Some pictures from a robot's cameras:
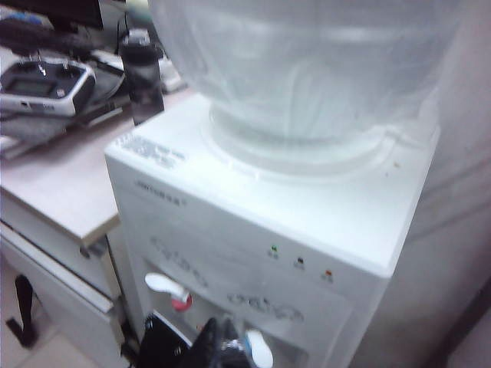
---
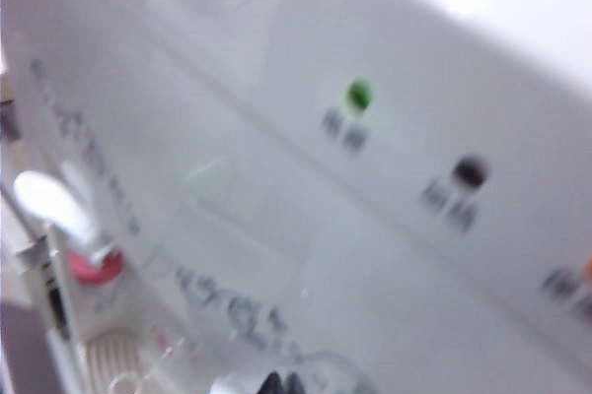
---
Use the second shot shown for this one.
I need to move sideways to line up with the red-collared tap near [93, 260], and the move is 10 centimetres to the left.
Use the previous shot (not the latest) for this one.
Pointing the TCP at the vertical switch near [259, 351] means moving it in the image down.
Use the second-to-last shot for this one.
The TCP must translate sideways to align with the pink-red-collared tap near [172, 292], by 9 centimetres to the left.
